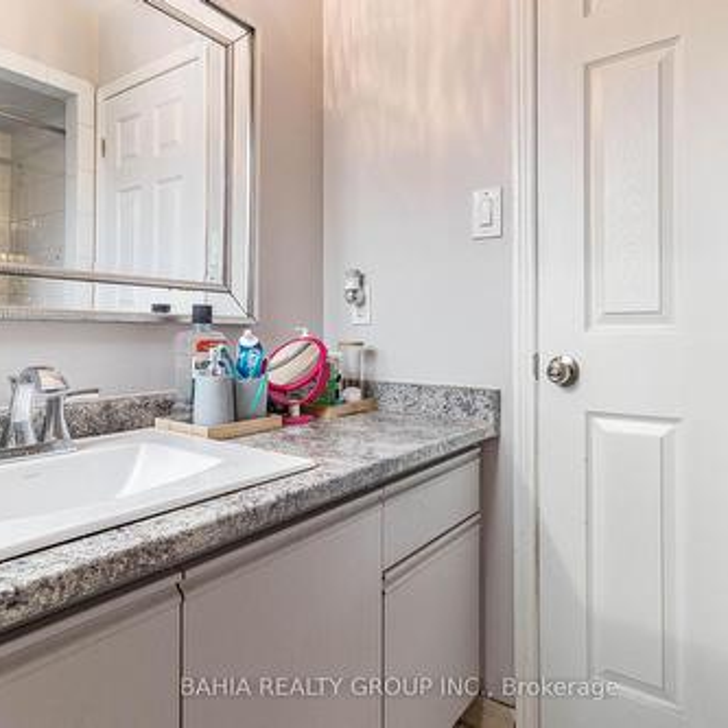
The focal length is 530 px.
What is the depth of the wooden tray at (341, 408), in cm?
133.6
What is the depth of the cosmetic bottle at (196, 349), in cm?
117.7
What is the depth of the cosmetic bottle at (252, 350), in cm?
116.2
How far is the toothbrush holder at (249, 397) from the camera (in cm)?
114.7
